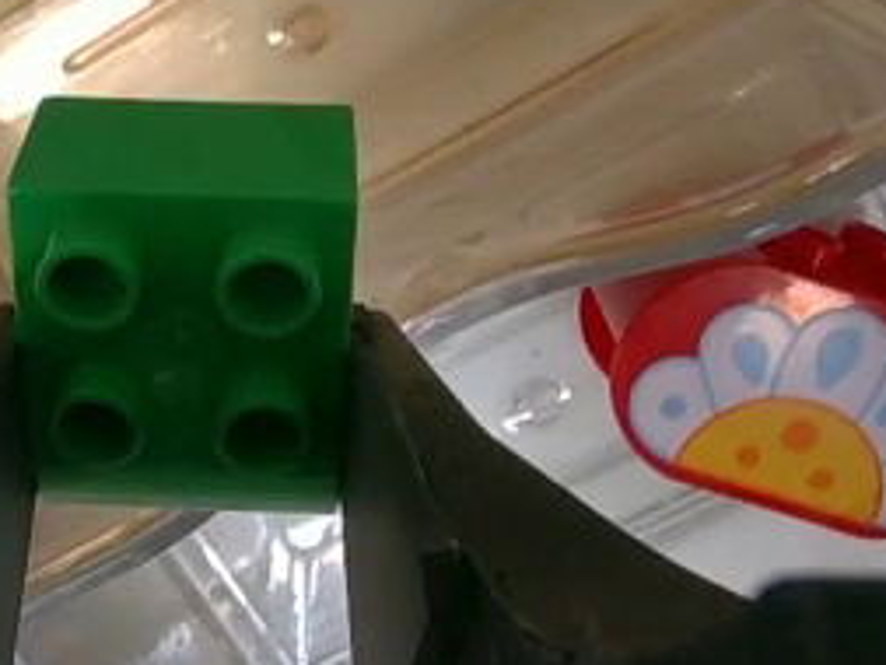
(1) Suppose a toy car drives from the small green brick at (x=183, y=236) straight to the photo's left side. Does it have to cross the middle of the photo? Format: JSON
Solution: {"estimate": "no"}
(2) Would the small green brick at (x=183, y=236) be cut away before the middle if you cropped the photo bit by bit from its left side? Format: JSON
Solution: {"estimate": "yes"}
